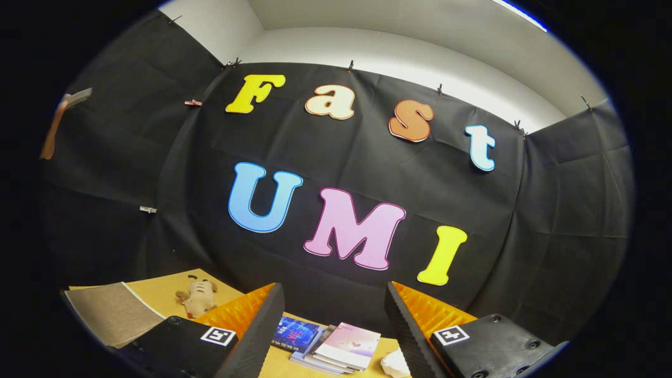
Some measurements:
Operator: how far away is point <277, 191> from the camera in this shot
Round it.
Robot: around 86 cm
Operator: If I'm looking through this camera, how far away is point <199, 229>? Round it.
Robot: around 89 cm
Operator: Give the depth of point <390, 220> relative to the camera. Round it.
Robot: around 78 cm
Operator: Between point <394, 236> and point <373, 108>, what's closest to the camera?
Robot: point <394, 236>
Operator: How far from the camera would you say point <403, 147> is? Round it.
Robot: around 84 cm
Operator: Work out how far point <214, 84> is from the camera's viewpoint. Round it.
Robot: around 109 cm
